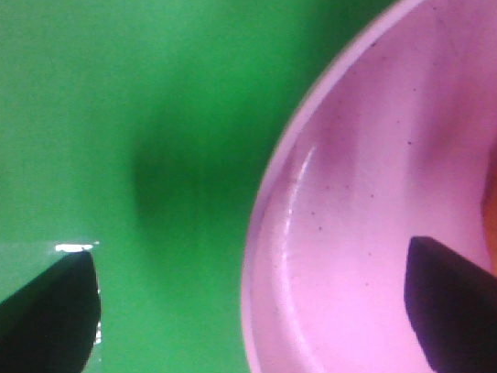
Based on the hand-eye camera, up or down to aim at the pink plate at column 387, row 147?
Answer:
up
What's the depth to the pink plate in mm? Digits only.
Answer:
140
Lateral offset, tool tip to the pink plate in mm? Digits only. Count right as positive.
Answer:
45
